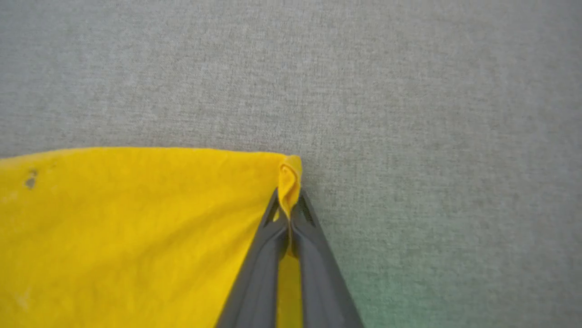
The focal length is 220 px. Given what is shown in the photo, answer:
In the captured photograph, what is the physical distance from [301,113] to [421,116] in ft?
0.20

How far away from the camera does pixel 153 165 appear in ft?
0.32

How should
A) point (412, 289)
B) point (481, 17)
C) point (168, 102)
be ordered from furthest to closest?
point (481, 17), point (168, 102), point (412, 289)

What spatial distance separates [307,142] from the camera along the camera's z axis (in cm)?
10.5

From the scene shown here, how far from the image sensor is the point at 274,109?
0.11 m

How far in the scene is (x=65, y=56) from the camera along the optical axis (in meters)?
0.12

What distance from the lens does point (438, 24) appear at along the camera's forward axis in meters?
0.13

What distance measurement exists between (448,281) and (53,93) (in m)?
0.21

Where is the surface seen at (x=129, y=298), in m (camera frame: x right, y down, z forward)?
(-0.061, 0.052, 0.084)

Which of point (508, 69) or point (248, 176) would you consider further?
point (508, 69)

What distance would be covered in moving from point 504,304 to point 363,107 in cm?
10.4

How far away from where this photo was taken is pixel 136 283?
8.5 centimetres

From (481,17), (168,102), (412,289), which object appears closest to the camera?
(412,289)

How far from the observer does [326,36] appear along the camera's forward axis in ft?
0.41

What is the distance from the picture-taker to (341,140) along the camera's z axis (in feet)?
0.34

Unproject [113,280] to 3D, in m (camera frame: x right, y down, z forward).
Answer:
(-0.068, 0.046, 0.085)

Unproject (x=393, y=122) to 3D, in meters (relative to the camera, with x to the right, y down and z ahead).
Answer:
(0.051, -0.019, 0.109)

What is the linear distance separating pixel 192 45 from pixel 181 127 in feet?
0.16

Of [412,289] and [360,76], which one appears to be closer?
[412,289]

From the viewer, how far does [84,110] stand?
10.8cm

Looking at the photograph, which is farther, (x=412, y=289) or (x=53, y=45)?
(x=53, y=45)

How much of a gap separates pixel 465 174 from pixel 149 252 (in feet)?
0.46

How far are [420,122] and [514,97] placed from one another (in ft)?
0.20
